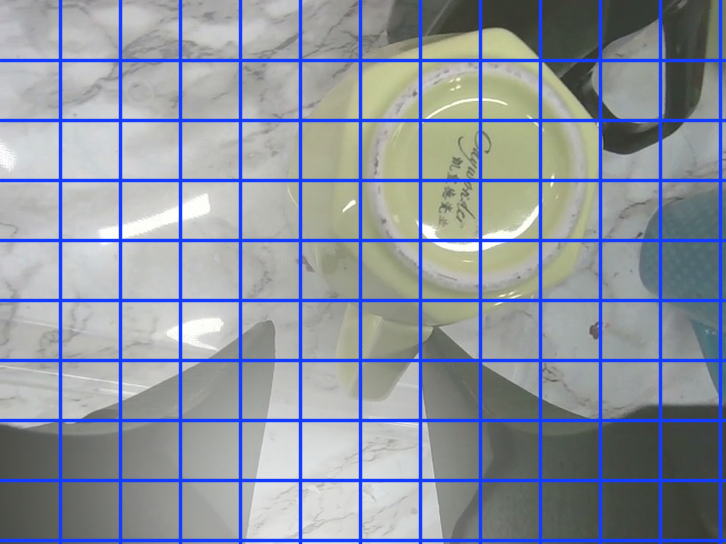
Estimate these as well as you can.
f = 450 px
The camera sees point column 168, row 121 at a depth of 182 mm.
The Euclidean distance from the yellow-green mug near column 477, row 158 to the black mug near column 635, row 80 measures 176 mm.
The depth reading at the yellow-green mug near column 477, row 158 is 92 mm.
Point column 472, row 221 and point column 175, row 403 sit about 68 mm from each other.
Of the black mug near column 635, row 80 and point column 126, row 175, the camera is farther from the black mug near column 635, row 80.
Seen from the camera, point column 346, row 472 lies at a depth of 218 mm.
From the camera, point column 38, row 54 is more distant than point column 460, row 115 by 82 mm.
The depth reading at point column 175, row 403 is 82 mm.
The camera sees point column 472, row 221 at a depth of 93 mm.
